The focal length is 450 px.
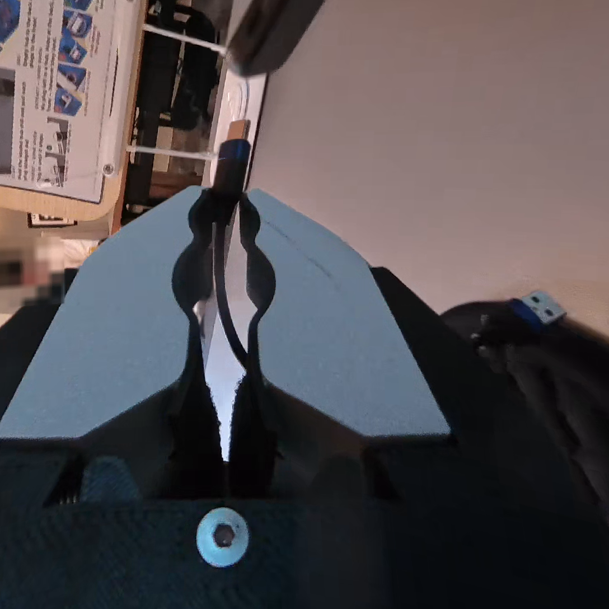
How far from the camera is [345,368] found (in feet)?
0.256

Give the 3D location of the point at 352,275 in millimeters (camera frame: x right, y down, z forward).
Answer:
(8, -7, 95)

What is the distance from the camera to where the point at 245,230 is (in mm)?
120

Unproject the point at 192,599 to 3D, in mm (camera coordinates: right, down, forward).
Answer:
(-12, 28, 49)

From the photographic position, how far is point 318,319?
0.281 feet

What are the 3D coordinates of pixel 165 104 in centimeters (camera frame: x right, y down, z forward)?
(-60.1, -85.7, 173.1)

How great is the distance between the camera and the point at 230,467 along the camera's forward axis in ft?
0.735

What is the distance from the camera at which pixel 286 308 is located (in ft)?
0.284

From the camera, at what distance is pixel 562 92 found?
201mm

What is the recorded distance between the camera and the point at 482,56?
234 millimetres

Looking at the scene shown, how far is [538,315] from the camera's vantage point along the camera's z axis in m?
0.210

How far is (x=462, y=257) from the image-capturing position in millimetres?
249
